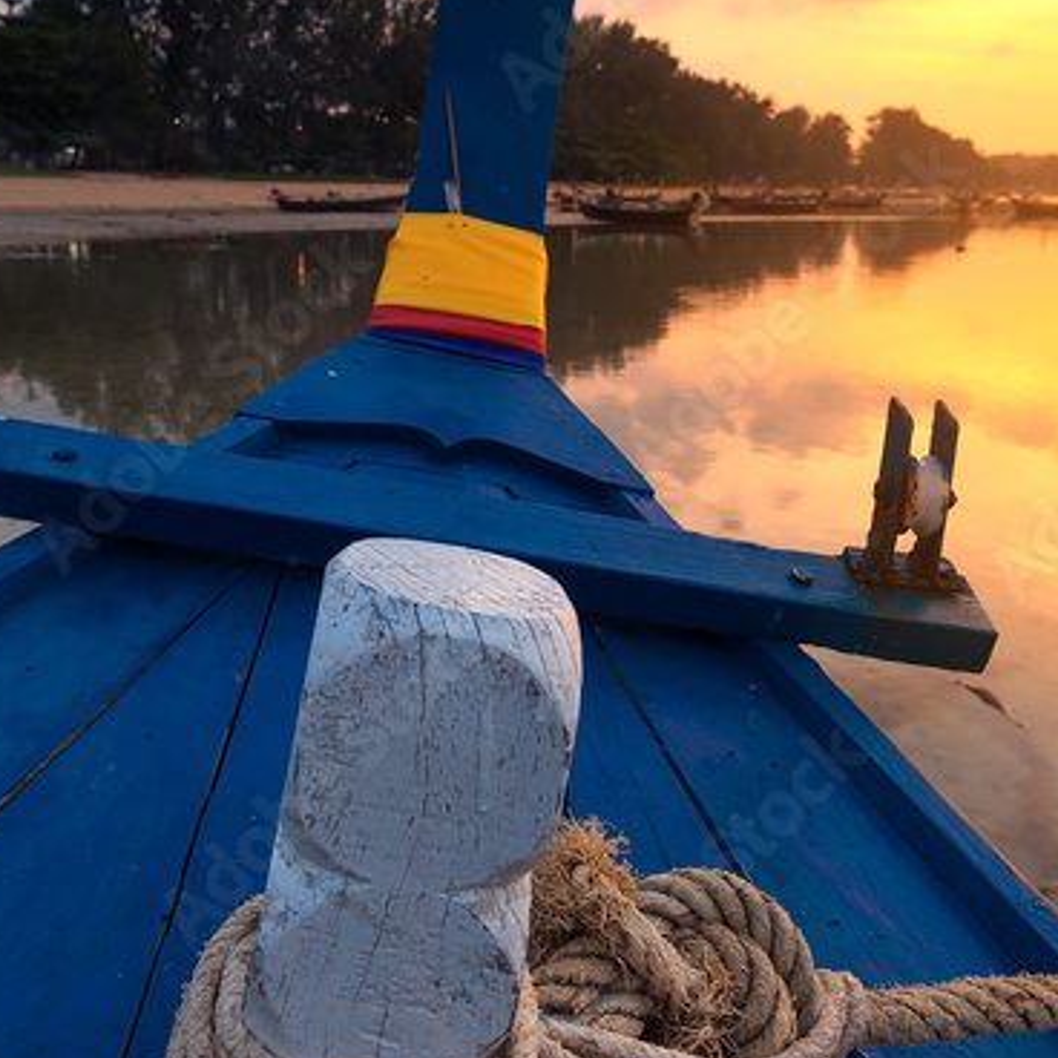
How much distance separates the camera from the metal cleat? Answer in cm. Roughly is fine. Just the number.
108

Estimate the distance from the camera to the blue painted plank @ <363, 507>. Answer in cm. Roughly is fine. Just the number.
116

